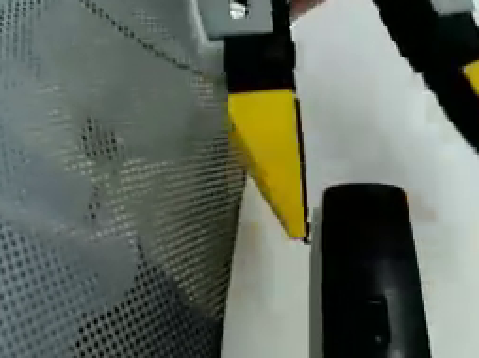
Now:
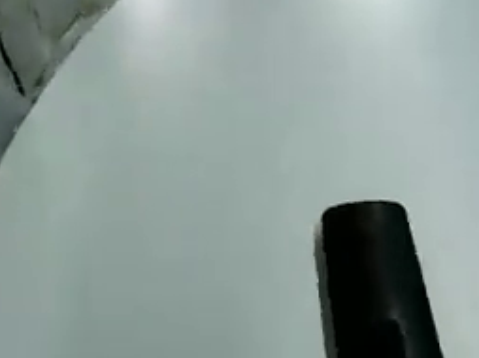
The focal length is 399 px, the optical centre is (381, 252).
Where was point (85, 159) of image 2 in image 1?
[428, 128]
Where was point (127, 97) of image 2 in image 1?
hidden
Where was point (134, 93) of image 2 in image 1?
hidden
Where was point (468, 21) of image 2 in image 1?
out of view
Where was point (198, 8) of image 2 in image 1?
out of view
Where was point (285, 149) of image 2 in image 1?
out of view
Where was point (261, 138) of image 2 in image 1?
out of view
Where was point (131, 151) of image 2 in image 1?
out of view
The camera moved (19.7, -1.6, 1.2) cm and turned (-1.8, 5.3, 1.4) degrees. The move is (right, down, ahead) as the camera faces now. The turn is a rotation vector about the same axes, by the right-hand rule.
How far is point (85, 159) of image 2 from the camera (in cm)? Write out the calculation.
In image 1: (428, 128)
Lens distortion: too large to triangulate
Depth ~ 20.2 cm
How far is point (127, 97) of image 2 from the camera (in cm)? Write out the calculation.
In image 1: hidden, so can't triangulate
Depth ~ 23.6 cm
